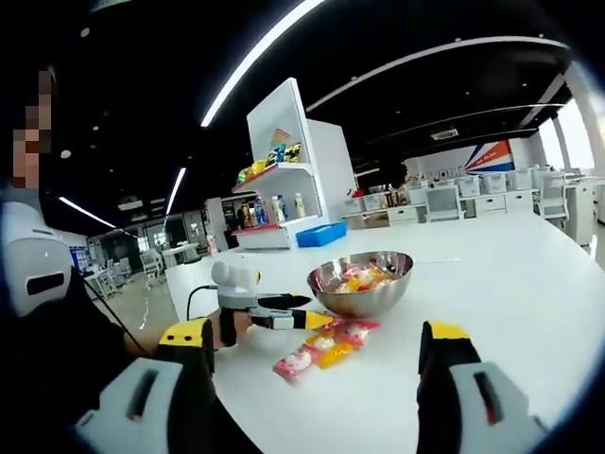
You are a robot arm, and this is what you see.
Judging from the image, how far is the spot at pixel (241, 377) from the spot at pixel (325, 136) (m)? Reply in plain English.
As the crow flies, the spot at pixel (241, 377) to the spot at pixel (325, 136) is 3.68m.
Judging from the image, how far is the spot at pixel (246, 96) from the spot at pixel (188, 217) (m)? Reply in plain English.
As the crow flies, the spot at pixel (246, 96) to the spot at pixel (188, 217) is 5.52m.
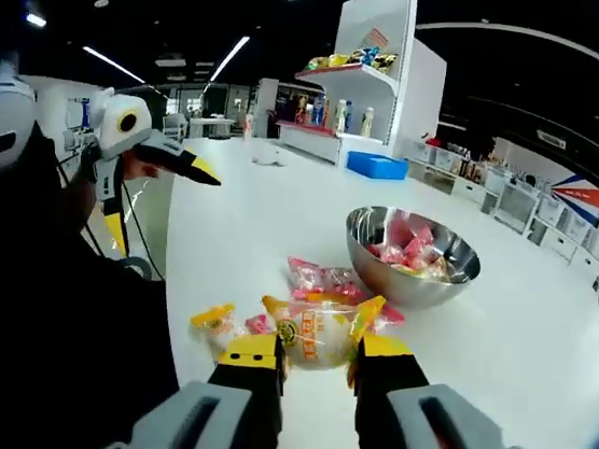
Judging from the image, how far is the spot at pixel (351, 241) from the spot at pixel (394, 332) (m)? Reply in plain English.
As the crow flies, the spot at pixel (351, 241) to the spot at pixel (394, 332) is 0.13m.
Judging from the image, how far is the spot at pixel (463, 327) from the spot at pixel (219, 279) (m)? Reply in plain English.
As the crow flies, the spot at pixel (463, 327) to the spot at pixel (219, 279) is 0.35m.
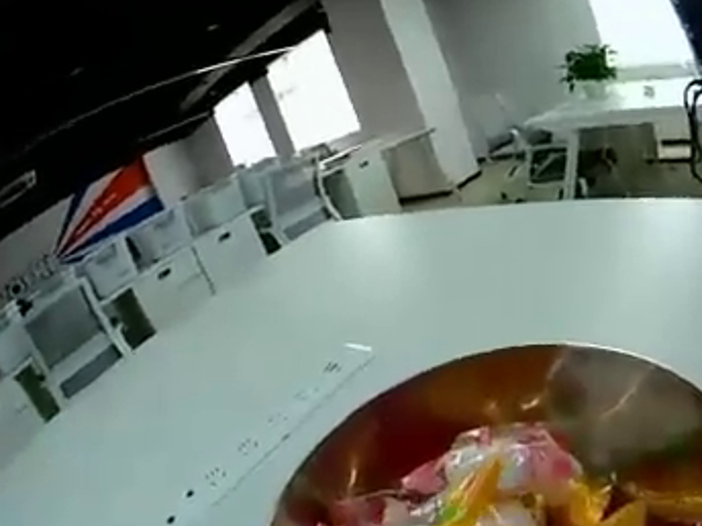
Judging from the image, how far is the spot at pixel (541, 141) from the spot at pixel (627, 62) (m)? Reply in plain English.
As the crow flies, the spot at pixel (541, 141) to the spot at pixel (627, 62) is 2.30m.
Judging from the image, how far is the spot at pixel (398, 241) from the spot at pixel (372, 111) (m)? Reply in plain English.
As the crow flies, the spot at pixel (398, 241) to the spot at pixel (372, 111) is 3.85m.
